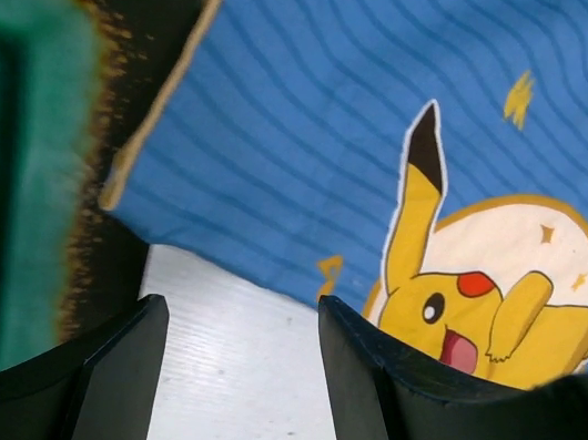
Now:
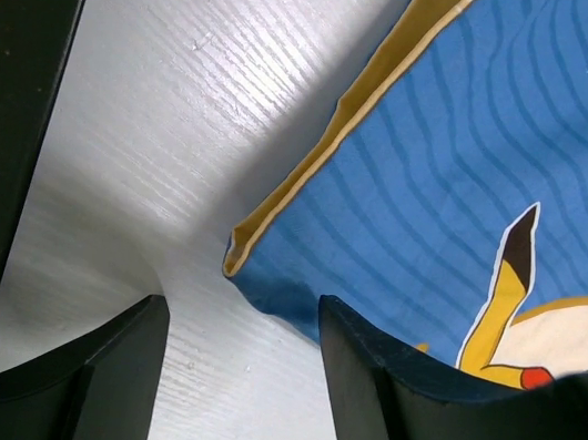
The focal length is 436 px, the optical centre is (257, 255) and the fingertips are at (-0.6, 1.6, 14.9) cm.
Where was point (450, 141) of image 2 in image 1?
[319, 43]
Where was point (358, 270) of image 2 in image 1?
[250, 188]
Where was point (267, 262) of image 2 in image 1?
[146, 190]
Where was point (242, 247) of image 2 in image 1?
[116, 178]
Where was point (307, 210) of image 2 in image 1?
[176, 129]
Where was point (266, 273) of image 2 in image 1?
[148, 201]
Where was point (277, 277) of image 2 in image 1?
[161, 205]
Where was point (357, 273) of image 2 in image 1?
[250, 191]
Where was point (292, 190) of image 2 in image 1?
[157, 110]
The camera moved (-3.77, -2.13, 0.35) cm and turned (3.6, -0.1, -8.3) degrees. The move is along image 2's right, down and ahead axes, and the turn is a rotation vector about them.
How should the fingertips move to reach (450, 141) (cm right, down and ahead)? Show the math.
In image 1: (319, 43)
Lens distortion: small
With the camera's turn undone = (319, 43) rotated by (-3.6, 0.1, 8.3) degrees = (345, 87)
Shift in x = 345 - 450 = -105 px
Pixels from centre = 345 - 257 = 88 px
Depth = (focal length · move right - pixels from centre · move ahead) / shift = (436 · (-3.77) - 88 · 0.35) / (-105) = (-1643.72 - 30.8) / (-105) = -1674.52 / (-105) = 15.9 cm
Right of the camera = (x - centre x) · depth / focal length = (450 - 257) · 15.9 / 436 = 7.0 cm
Down from the camera = (y - centre y) · depth / focal length = (141 - 255) · 15.9 / 436 = -4.2 cm
From the fingertips = (right, down, depth) - fingertips = (7.0, -4.2, 15.9) - (-0.6, 1.6, 14.9) = (7.6, -5.8, 1.0) cm
Between the fingers? no
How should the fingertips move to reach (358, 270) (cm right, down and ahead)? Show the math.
In image 1: (250, 188)
Lens distortion: small
With the camera's turn undone = (250, 188) rotated by (-3.6, 0.1, 8.3) degrees = (259, 215)
Shift in x = 259 - 358 = -99 px
Pixels from centre = 259 - 257 = 2 px
Depth = (focal length · move right - pixels from centre · move ahead) / shift = (436 · (-3.77) - 2 · 0.35) / (-99) = (-1643.72 - 0.7) / (-99) = -1644.42 / (-99) = 16.6 cm
Right of the camera = (x - centre x) · depth / focal length = (358 - 257) · 16.6 / 436 = 3.8 cm
Down from the camera = (y - centre y) · depth / focal length = (270 - 255) · 16.6 / 436 = 0.6 cm
From the fingertips = (right, down, depth) - fingertips = (3.8, 0.6, 16.6) - (-0.6, 1.6, 14.9) = (4.4, -1.0, 1.7) cm
Between the fingers? no
